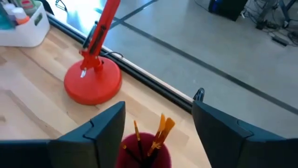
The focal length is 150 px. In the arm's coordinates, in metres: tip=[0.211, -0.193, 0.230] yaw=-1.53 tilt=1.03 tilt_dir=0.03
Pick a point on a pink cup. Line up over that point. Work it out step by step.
Pink cup: at (141, 151)
Where the gripper would land: (153, 150)
Offset right in the picture ≈ -0.016 m
Offset up in the picture ≈ 0.002 m
Picture right, in the arm's axes = (cos(yaw), sin(yaw)) = (cos(-1.53), sin(-1.53)) = (0.041, -0.999)
Picture up, in the arm's axes = (-sin(yaw), cos(yaw)) = (0.999, 0.041)
Move = offset right · picture right + offset up · picture up = -0.016 · (0.041, -0.999) + 0.002 · (0.999, 0.041) = (0.001, 0.016) m
New position = tip + move = (0.211, -0.193) + (0.001, 0.016) = (0.212, -0.177) m
Distance to move = √(0.001² + 0.016²) = 0.016 m
Lined up before moving (within 0.02 m)? 0.016 < 0.02, so yes
